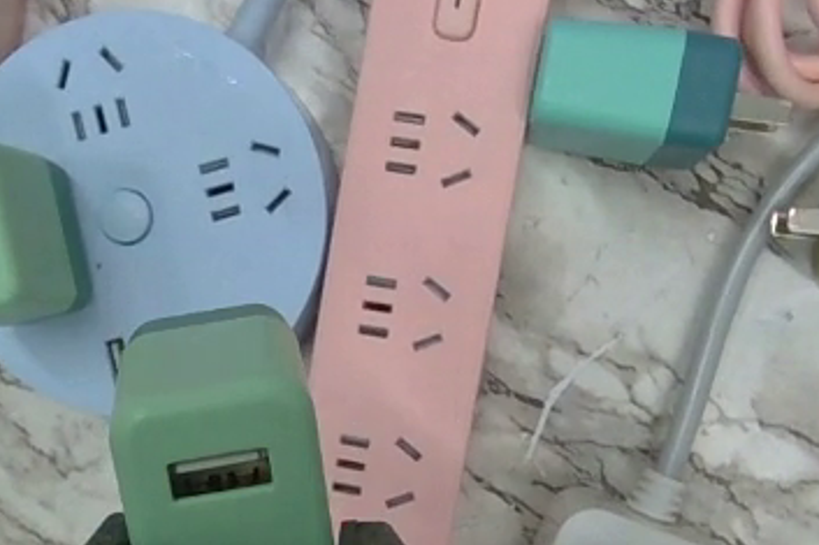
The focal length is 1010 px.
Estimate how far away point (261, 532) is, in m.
0.126
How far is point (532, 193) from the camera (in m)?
0.279
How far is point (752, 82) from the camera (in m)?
0.254
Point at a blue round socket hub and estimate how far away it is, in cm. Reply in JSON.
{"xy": [131, 93], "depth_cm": 26.5}
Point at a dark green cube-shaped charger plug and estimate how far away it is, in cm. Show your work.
Position in the image: (214, 430)
Edge pixels: (123, 508), (324, 475)
Span in pixels = sqrt((324 - 123)^2 + (508 - 475)^2) = 204 px
True span ≈ 2.5 cm
Depth = focal length * true span / span in pixels = 1010 * 2.5 / 204 = 12.4 cm
